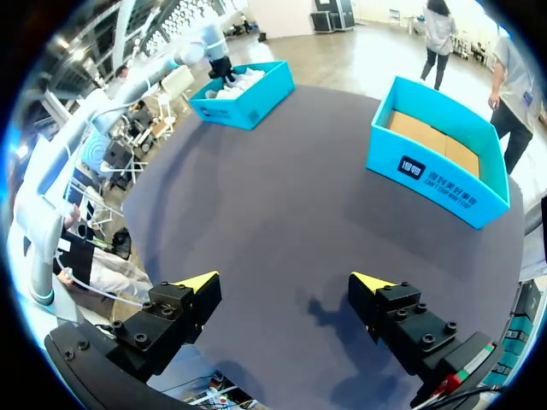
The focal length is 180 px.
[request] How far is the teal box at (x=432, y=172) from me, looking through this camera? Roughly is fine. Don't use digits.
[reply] Twenty-seven centimetres.
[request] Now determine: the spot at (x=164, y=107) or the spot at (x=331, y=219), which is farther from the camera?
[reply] The spot at (x=164, y=107).
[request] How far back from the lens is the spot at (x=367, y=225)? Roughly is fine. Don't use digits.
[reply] Thirty-six centimetres.
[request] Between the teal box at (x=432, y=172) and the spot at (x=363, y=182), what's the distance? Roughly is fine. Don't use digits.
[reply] Seventeen centimetres.
